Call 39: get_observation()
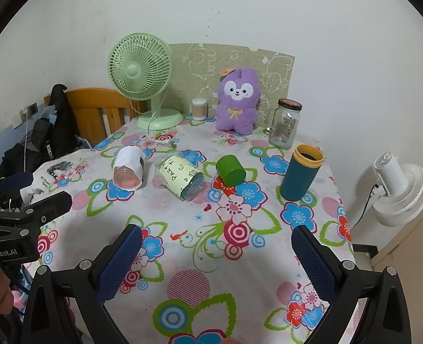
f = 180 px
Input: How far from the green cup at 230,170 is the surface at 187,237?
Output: 0.150 metres or so.
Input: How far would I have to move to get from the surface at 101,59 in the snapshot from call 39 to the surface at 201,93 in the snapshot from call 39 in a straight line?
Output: ~0.545 metres
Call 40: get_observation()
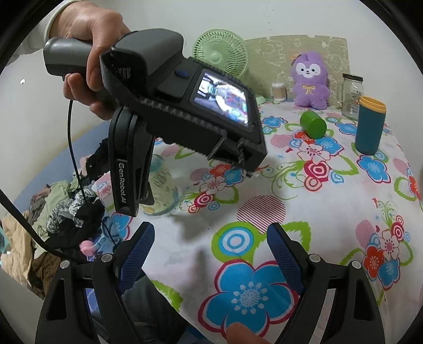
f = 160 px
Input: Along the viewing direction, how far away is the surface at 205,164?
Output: Its depth is about 0.306 metres.
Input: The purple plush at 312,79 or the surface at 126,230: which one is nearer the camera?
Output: The nearer one is the surface at 126,230.
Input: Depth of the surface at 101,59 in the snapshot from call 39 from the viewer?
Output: 0.606 metres.
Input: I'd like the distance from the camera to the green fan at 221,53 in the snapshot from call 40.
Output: Roughly 0.419 metres from the viewpoint.
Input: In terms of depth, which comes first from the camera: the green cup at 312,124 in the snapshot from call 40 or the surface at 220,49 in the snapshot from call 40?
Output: It looks like the green cup at 312,124 in the snapshot from call 40 is nearer.
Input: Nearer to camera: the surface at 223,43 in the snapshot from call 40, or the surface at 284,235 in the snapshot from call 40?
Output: The surface at 284,235 in the snapshot from call 40 is closer to the camera.
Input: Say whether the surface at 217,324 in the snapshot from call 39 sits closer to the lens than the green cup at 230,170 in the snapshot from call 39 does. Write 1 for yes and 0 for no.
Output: 1
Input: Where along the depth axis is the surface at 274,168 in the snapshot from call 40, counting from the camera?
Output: I'd estimate 0.247 metres.
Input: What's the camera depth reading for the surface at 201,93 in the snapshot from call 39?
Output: Around 0.624 metres.
